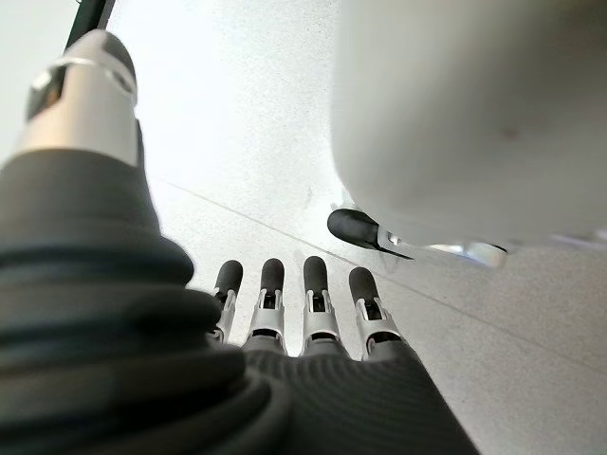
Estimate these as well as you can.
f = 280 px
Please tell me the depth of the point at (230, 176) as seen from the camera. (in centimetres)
67.4 cm
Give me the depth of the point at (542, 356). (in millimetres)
568 mm
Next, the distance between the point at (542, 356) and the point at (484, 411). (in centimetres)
16.6 cm
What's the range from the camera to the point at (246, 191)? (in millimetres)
670 mm
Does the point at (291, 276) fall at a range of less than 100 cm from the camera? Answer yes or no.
Yes
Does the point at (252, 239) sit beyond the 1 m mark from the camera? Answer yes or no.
No
